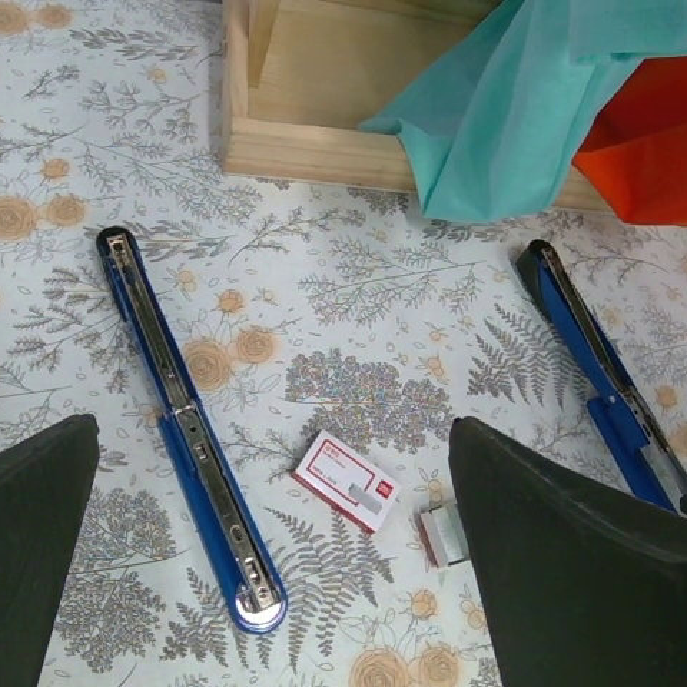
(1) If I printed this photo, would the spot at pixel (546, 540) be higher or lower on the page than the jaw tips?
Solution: Lower.
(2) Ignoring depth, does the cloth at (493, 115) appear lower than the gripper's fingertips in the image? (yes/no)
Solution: No.
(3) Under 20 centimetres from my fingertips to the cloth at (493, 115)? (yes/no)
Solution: No.
